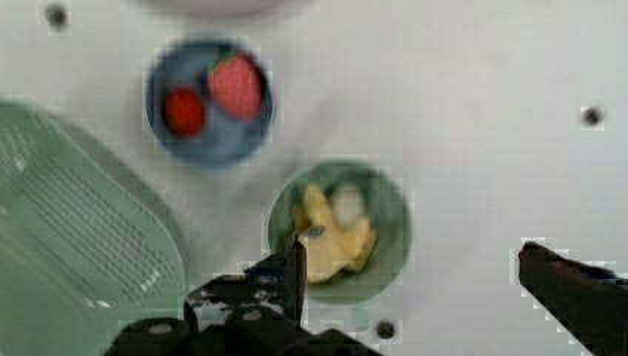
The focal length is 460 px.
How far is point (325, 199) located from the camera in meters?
0.42

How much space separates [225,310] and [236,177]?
344 mm

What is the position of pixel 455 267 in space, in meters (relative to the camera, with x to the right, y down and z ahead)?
(0.127, 0.090, 0.434)

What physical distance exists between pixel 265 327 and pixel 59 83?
0.44 metres

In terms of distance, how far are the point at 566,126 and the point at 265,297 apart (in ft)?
1.35

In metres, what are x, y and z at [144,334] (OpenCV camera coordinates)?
(-0.036, 0.033, 0.093)

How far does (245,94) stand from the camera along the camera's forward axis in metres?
0.42

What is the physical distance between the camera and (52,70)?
44.8cm

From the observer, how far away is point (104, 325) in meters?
0.41

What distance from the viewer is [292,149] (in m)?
0.44

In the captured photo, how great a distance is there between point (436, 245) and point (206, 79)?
26.9cm

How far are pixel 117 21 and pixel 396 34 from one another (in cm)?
27.1

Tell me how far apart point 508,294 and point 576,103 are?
0.19 m

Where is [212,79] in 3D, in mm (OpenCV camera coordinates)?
(-100, -86, 421)

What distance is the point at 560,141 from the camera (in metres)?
0.43

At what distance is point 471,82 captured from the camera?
439 millimetres

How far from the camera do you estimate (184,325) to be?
0.10 metres

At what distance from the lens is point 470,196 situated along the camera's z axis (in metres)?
0.43
